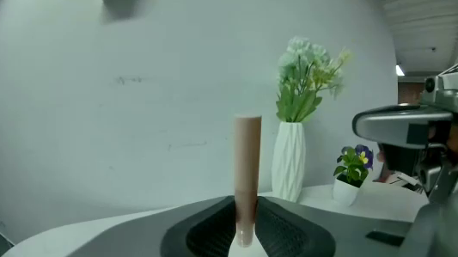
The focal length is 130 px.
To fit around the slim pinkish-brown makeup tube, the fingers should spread 17 mm.
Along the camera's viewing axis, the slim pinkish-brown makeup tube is 87 mm out.
